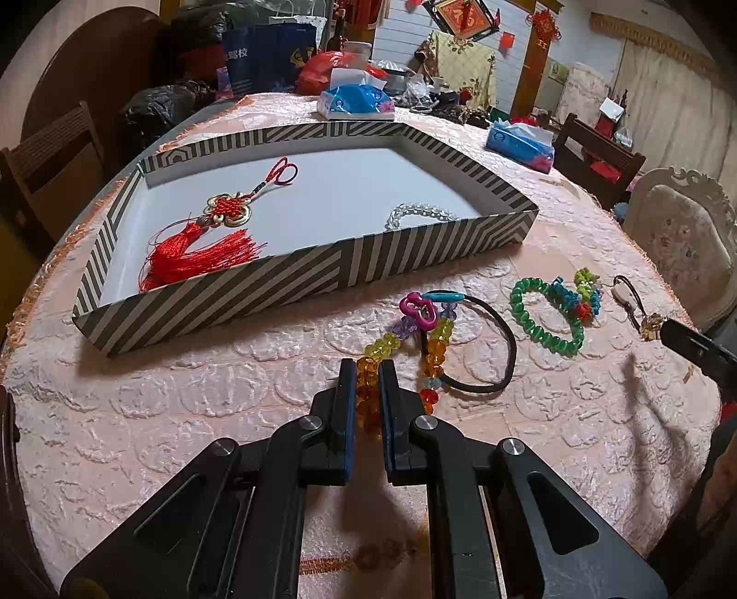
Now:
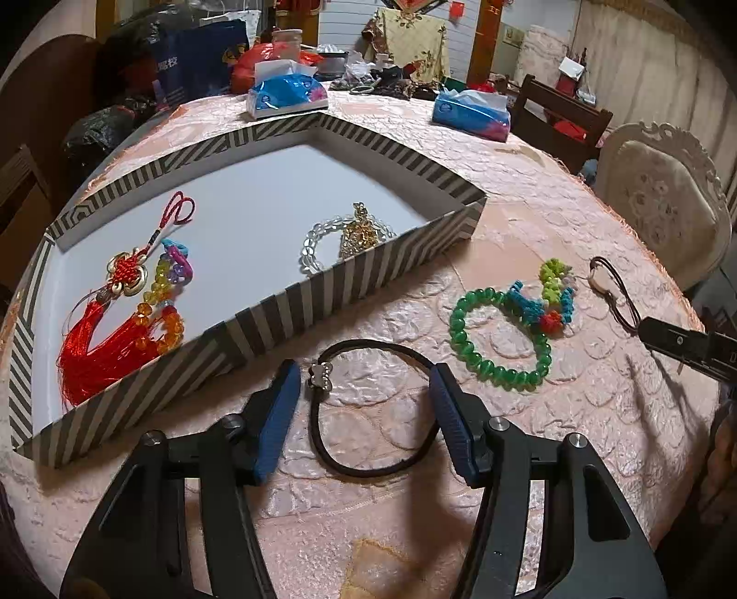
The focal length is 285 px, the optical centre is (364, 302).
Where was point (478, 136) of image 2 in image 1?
[525, 166]
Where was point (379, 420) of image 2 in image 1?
[463, 357]
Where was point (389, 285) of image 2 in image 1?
[463, 261]
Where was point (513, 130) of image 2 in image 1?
[555, 164]
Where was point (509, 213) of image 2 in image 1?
[550, 230]
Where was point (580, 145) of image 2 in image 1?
[612, 186]
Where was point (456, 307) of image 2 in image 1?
[515, 287]
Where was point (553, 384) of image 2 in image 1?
[584, 357]
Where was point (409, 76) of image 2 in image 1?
[465, 103]
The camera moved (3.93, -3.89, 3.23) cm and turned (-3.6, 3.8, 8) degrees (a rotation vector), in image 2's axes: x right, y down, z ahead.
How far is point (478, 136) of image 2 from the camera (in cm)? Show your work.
Same point in image 1: (525, 166)
Lens distortion: too large to triangulate
Estimated depth ≈ 38.7 cm
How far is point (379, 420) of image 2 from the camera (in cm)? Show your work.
Same point in image 1: (463, 357)
Lens distortion: too large to triangulate
Estimated depth ≈ 11.5 cm
